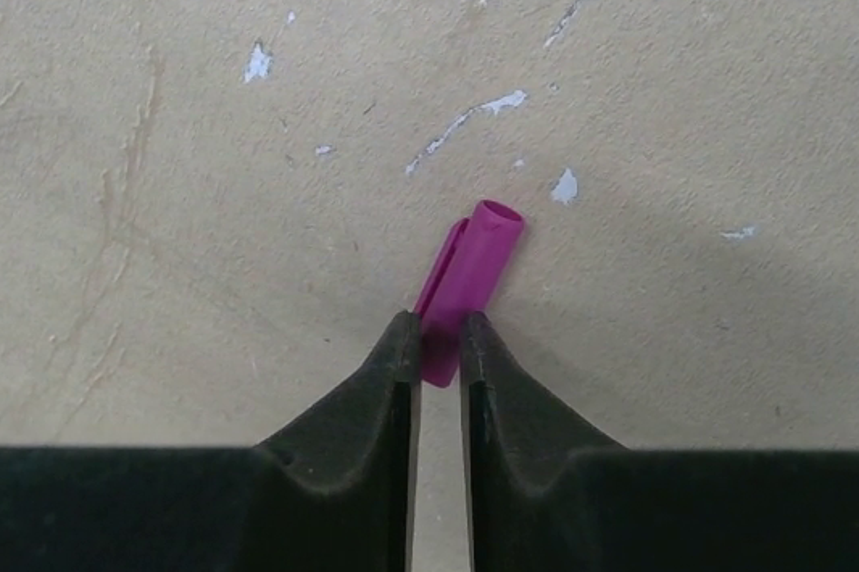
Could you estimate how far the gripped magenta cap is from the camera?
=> 14.8cm
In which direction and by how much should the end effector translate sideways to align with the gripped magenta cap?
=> 0.6cm right
